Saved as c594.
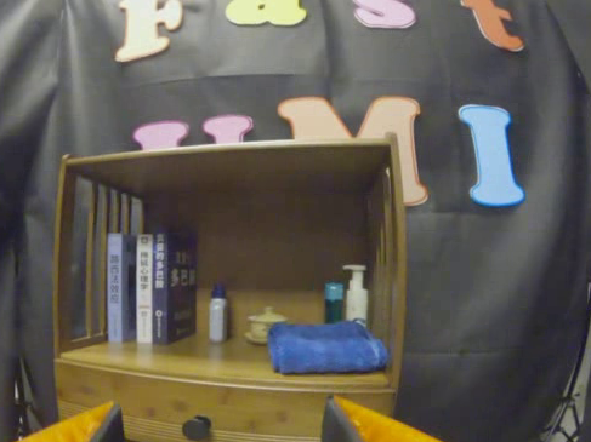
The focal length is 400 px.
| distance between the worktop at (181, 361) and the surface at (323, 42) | 965 millimeters |
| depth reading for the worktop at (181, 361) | 590 millimeters |
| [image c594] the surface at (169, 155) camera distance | 607 millimeters |
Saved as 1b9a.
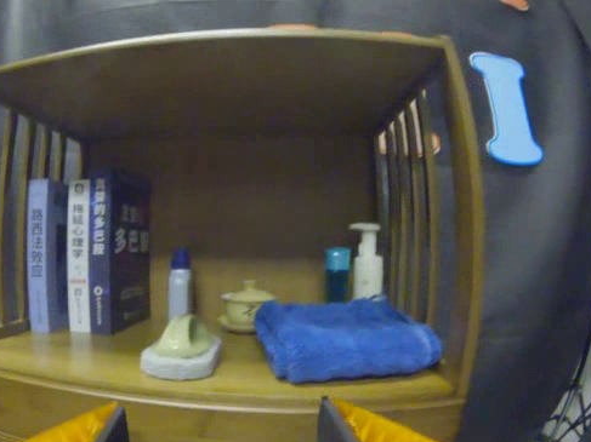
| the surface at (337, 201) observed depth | 682 millimeters |
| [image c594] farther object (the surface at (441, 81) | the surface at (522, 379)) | the surface at (441, 81) |
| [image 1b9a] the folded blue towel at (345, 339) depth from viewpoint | 357 millimeters |
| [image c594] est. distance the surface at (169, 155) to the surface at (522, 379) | 1027 millimeters |
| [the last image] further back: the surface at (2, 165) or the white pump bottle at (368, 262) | the white pump bottle at (368, 262) |
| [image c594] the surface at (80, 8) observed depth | 1027 millimeters |
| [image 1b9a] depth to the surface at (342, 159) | 689 millimeters |
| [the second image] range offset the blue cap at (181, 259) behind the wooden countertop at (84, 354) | 182 millimeters |
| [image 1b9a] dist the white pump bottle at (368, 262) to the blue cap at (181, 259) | 278 millimeters |
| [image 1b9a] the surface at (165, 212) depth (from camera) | 666 millimeters |
